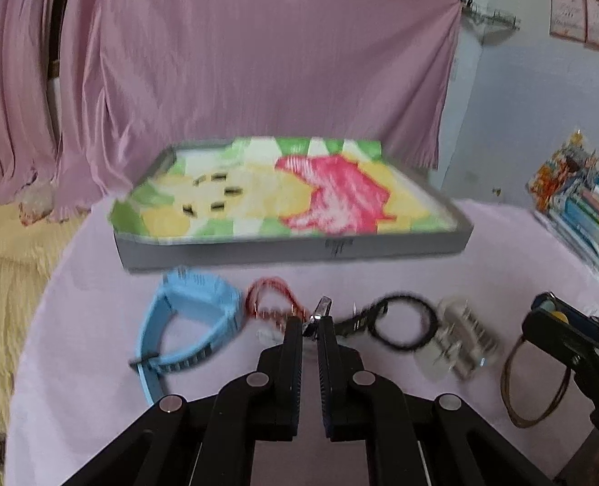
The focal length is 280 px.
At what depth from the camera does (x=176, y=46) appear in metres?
0.693

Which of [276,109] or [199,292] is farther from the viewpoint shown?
[276,109]

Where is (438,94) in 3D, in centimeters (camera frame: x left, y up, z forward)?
(-60.8, 67.1, 100.3)

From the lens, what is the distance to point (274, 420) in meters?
0.065

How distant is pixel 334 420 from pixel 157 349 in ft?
0.458

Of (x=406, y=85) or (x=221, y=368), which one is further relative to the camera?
(x=406, y=85)

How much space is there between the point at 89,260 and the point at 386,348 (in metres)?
0.267

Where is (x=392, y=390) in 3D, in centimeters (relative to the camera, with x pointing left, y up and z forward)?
(-2.7, -4.3, 7.0)

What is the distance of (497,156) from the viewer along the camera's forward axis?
3.318 feet

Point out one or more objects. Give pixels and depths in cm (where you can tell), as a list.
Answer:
- small white hair clip (469, 338): 14.6 cm
- black cord bracelet (402, 321)
- pink cloth (98, 392): 12.1 cm
- blue watch (195, 323): 17.8 cm
- red bead bracelet (272, 300)

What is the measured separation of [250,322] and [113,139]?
0.851 meters

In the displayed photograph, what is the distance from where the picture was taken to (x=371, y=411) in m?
0.064

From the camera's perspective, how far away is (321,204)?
1.057 feet

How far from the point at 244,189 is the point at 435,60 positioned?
3.641ft

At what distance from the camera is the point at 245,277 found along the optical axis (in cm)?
21.8

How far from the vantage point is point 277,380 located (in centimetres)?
7.9

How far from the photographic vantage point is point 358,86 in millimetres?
936

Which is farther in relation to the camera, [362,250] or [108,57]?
[108,57]
